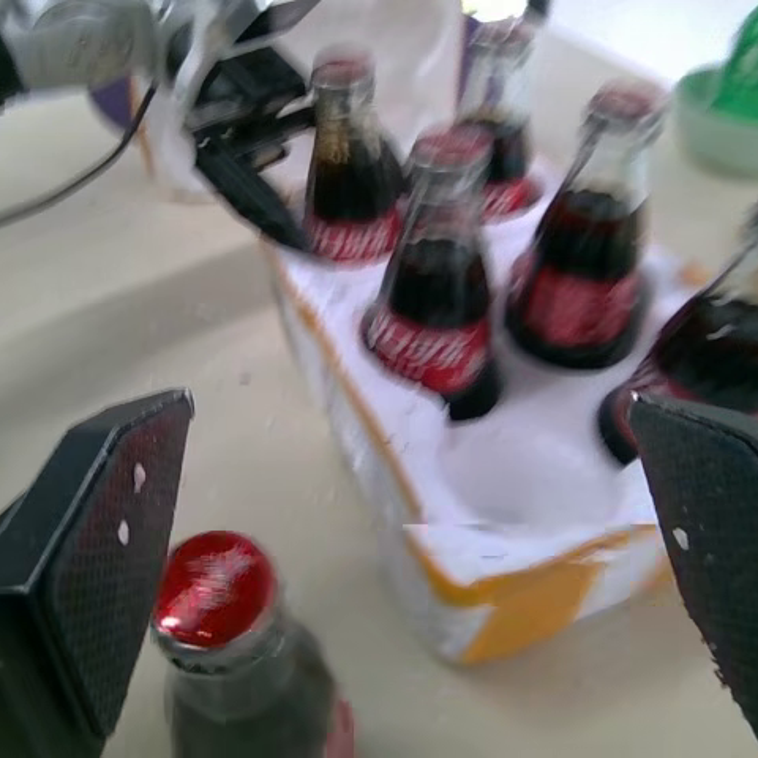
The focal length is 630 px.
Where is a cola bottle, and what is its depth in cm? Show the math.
Location: (577, 291)
Opposite edges: (568, 366), (603, 87)
Apparent size = √((603 − 568)² + (366 − 87)²) = 281 px
Actual size ≈ 12.0 cm
Distance = focal length × actual size / apparent size = 630 × 12.0 / 281 = 26.9 cm
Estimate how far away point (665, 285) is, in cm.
30.1
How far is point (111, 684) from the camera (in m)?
0.069
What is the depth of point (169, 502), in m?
0.091
